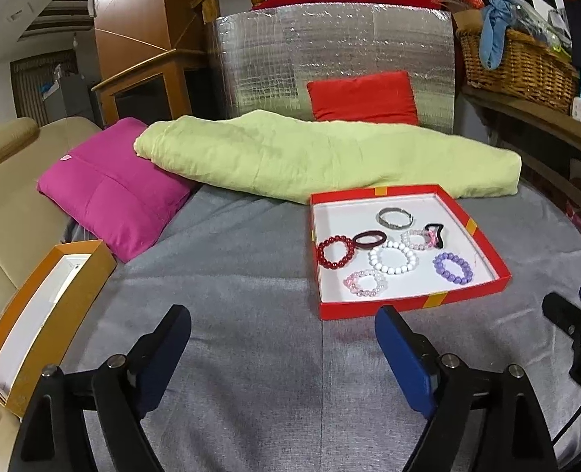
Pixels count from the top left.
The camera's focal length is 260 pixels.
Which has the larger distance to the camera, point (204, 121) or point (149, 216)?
It's point (204, 121).
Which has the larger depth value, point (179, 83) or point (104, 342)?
Farther: point (179, 83)
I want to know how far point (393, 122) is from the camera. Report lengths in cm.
It's roughly 84.0 cm from the lens.
